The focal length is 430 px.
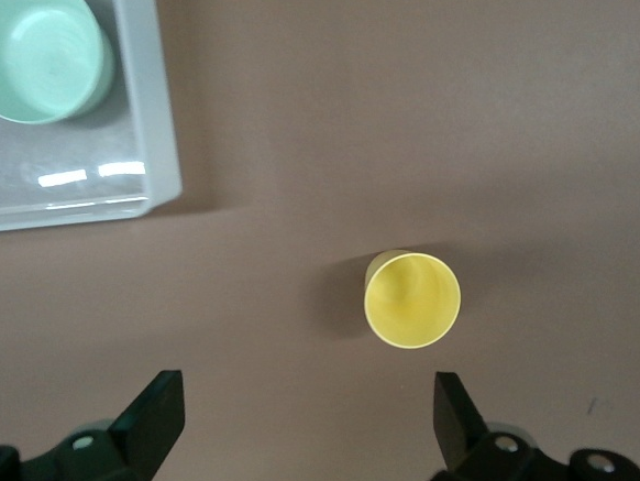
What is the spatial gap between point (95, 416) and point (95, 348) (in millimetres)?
72

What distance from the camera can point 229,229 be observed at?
0.406 metres

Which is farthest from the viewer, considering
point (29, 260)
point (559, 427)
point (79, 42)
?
point (559, 427)

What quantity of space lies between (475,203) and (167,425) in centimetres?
34.3

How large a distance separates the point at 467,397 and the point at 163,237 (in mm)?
344

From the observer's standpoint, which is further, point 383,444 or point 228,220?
point 383,444

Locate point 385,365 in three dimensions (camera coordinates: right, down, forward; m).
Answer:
(0.066, 0.126, 0.427)

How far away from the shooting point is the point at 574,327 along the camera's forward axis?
0.421 m

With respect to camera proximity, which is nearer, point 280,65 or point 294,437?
point 280,65

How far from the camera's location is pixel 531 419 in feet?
1.432

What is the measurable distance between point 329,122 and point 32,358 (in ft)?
1.206

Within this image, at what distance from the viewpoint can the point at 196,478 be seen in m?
0.445

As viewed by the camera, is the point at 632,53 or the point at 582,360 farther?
the point at 582,360

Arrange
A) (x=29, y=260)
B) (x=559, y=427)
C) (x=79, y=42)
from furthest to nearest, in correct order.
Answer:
(x=559, y=427) → (x=29, y=260) → (x=79, y=42)

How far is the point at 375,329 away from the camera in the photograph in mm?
335

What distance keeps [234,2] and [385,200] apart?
0.223 meters

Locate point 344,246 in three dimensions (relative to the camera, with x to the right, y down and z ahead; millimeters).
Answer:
(24, 5, 409)

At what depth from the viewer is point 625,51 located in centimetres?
38.2

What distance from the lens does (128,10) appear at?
1.003 feet

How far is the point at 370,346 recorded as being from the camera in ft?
1.391

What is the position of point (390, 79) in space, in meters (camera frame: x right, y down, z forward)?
(0.065, -0.147, 0.386)

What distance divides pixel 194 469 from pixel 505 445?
0.426 meters

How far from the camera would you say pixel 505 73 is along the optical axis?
1.262 feet
